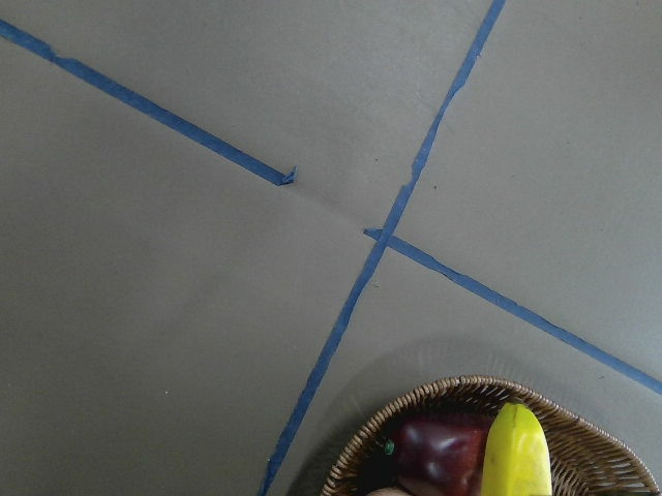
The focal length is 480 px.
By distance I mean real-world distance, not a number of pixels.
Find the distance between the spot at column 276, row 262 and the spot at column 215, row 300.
About 0.052 meters
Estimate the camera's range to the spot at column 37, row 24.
About 0.321 meters
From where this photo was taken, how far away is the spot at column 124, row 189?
About 0.334 meters
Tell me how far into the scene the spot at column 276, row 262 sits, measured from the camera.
About 0.359 meters
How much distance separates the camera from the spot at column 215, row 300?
About 0.348 meters
